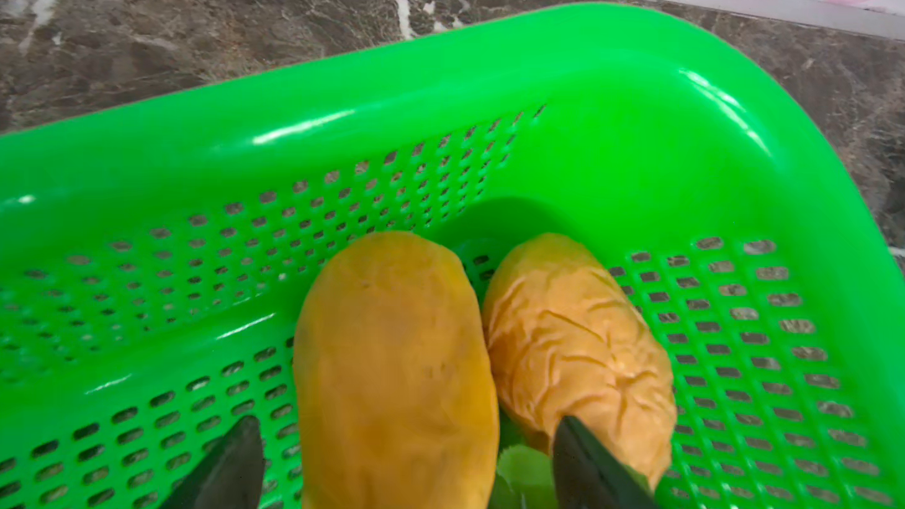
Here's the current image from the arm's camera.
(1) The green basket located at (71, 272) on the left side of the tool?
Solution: Yes.
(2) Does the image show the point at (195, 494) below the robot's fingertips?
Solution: Yes.
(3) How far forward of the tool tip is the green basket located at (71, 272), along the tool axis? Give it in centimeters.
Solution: Looks like 1.0 cm.
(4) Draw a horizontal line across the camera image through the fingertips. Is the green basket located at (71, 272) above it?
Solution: Yes.
